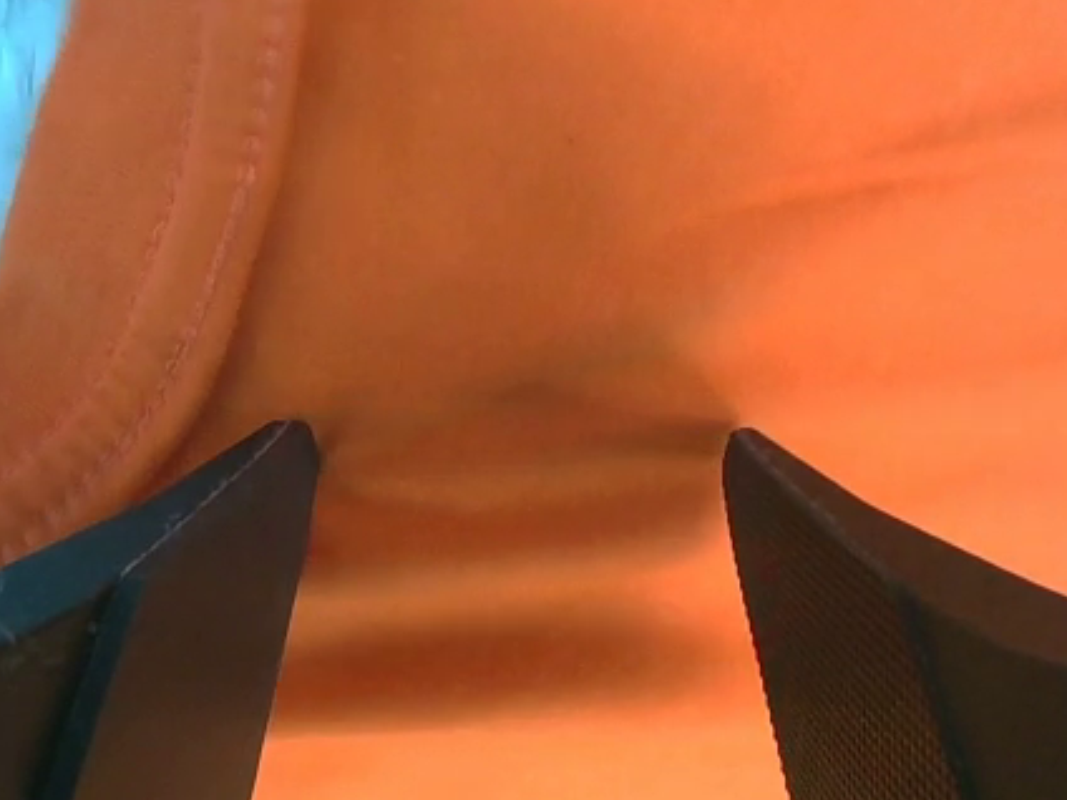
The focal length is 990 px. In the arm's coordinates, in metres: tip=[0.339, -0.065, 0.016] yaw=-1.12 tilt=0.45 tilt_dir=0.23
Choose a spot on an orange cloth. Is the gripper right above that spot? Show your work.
Orange cloth: pixel (557, 99)
Where the gripper would land: (508, 438)
Offset right in the image: about 0.007 m
Offset up in the image: about 0.052 m
Image right, in the arm's axes = (cos(yaw), sin(yaw)) = (cos(-1.12), sin(-1.12)) = (0.436, -0.900)
Image up, in the arm's axes = (-sin(yaw), cos(yaw)) = (0.900, 0.436)
Move = offset right * image right + offset up * image up = 0.007 * (0.436, -0.900) + 0.052 * (0.900, 0.436) = (0.050, 0.016) m
Target = tip + move = (0.339, -0.065) + (0.050, 0.016) = (0.389, -0.049) m
Distance to move = sqrt(0.050^2 + 0.016^2) = 0.052 m
Lined up (within 0.02 m)? 0.052 >= 0.02, so no
